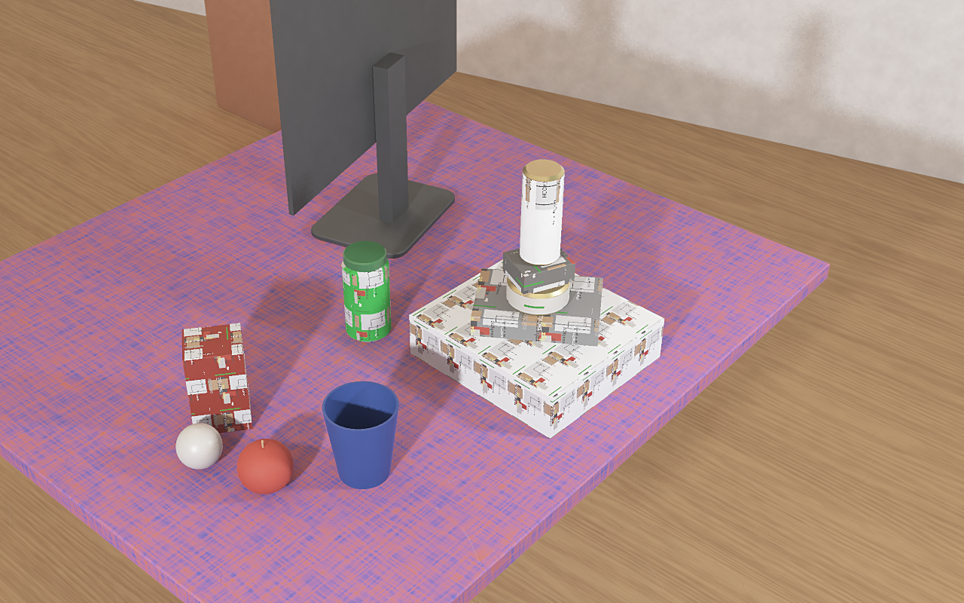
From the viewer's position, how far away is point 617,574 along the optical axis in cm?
240.6

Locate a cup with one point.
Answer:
[361, 446]

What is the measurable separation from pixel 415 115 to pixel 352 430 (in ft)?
3.339

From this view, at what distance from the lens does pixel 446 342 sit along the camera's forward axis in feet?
5.436

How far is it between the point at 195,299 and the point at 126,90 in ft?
8.236

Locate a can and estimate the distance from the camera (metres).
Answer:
(541, 212), 1.561 metres

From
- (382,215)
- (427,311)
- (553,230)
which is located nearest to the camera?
(553,230)

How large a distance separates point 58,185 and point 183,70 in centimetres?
81.9

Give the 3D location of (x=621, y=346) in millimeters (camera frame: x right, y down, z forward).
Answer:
(186, 60, 1637)

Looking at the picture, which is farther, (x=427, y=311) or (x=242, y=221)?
(x=242, y=221)

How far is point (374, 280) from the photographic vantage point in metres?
1.685

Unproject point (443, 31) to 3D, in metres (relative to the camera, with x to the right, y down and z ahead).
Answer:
(-0.063, -0.449, 2.046)

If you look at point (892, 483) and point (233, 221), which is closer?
point (233, 221)

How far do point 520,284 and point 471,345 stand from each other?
0.346ft

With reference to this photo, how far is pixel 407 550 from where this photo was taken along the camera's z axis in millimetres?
1427

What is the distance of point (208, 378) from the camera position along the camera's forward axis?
1.534 metres

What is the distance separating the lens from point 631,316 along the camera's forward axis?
1.692m

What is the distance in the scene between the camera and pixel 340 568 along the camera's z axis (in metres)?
1.404

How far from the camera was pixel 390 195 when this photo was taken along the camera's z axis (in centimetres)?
196.1
